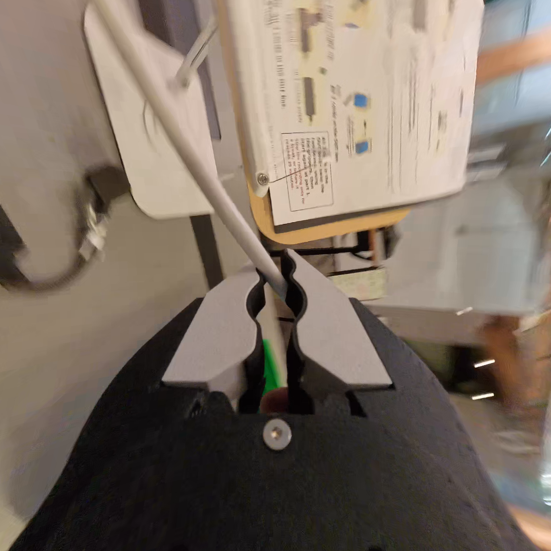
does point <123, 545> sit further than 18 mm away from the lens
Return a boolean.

true

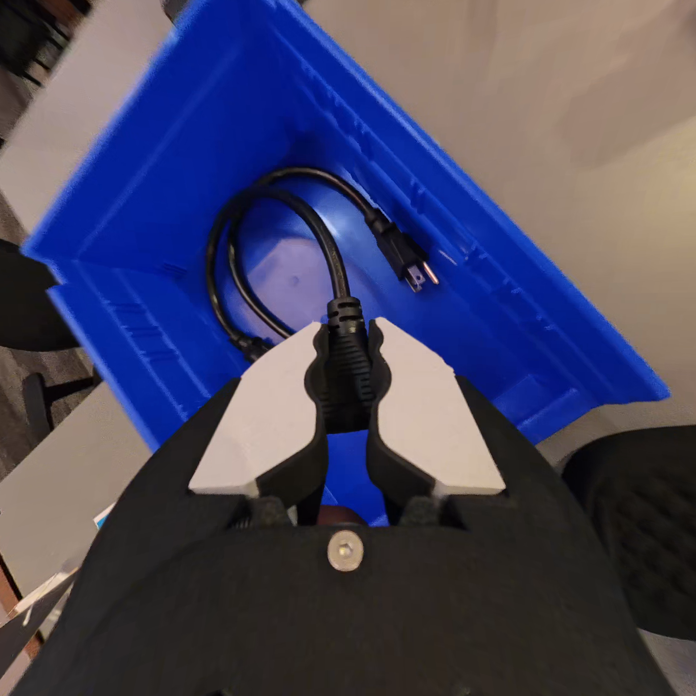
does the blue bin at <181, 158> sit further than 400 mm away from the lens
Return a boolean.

false

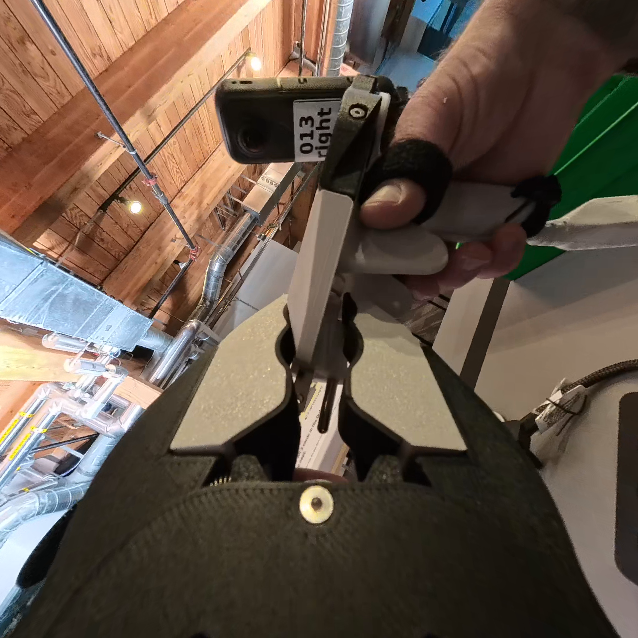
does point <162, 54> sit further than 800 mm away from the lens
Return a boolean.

true

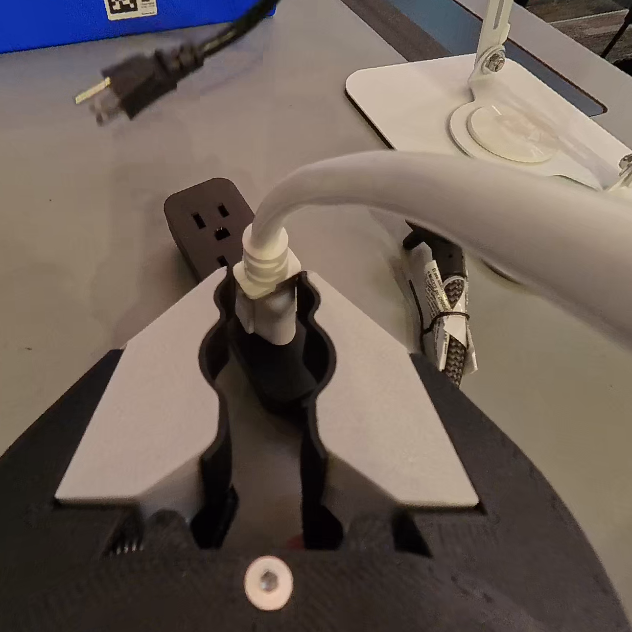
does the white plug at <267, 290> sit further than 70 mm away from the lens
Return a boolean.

true

